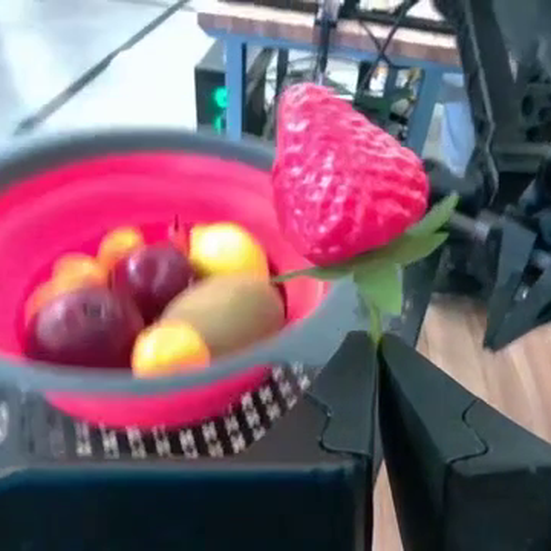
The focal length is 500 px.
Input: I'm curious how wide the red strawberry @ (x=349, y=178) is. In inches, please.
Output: 1.2 inches
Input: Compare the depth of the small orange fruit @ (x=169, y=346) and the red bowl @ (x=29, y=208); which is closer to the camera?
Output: the small orange fruit
